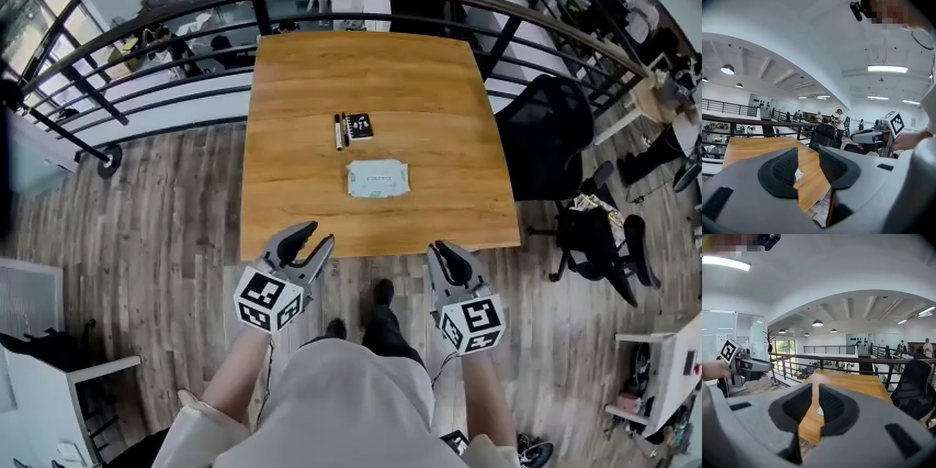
Operator: What's the camera's distance to the wet wipes pack at (799, 175)? Measure in cm. Leave out the unit.
Robot: 41
Operator: I'd like the distance from the camera to the office chair at (825, 135). Measure in cm. Leave out the unit.
Robot: 99
Operator: What distance is the table at (755, 146) from the camera at? Measure in cm. Leave out the unit.
Robot: 53
Operator: how much deeper in the frame is the spot at (851, 104) than the spot at (789, 162)
Measure in cm. Leave out the unit.
Robot: 525
Operator: Can you estimate how far the wet wipes pack at (799, 175) is from the office chair at (825, 135)? Measure in cm. Leave out the unit.
Robot: 65
Operator: Need depth of the spot at (793, 163) from the camera. Measure in cm. Leave out the unit.
Robot: 9
Operator: how far the spot at (793, 165) from the table at (755, 146)
Measure in cm. Leave out the unit.
Robot: 84
Operator: Please tell me the depth of the spot at (831, 105) as seen from the camera. Measure in cm. Leave out the unit.
Robot: 582
